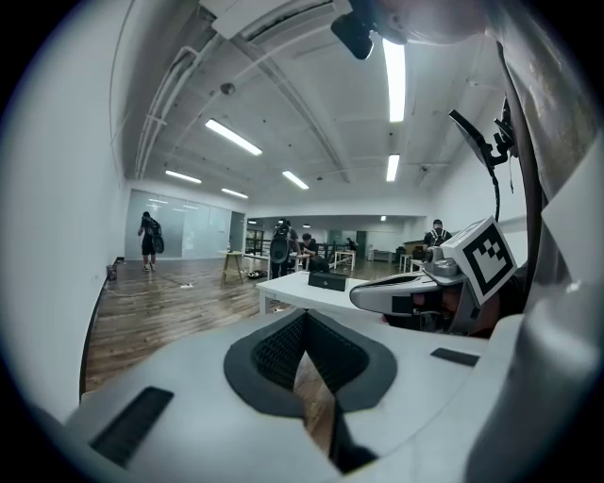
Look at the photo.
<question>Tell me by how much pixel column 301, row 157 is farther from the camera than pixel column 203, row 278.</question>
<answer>1.03 metres.</answer>
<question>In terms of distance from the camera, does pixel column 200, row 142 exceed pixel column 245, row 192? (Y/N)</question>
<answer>N.</answer>
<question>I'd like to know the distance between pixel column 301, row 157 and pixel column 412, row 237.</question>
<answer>5.12 metres.</answer>
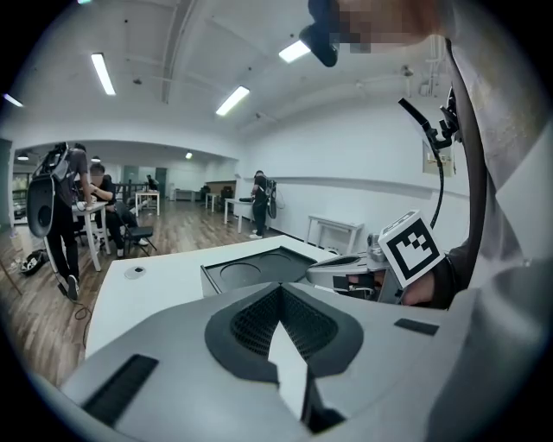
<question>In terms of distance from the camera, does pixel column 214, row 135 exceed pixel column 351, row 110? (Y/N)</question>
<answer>Y.</answer>
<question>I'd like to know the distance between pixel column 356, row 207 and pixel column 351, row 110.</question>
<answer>1.86 metres.</answer>
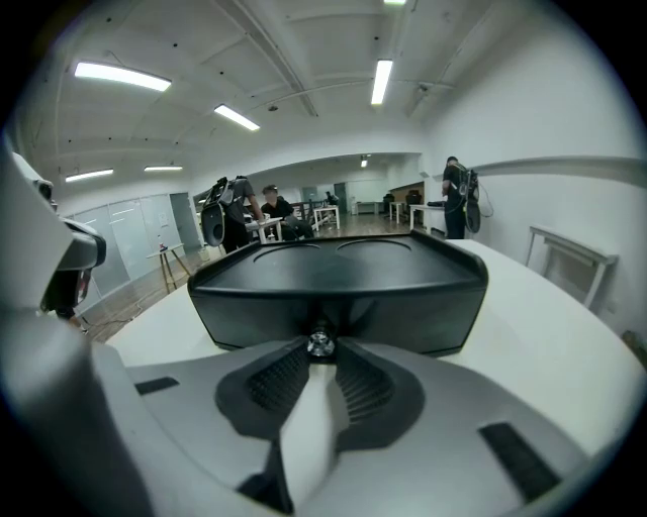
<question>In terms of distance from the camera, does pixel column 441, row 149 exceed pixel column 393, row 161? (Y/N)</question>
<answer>N.</answer>
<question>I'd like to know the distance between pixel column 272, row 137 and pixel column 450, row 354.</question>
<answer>5.10 metres.</answer>
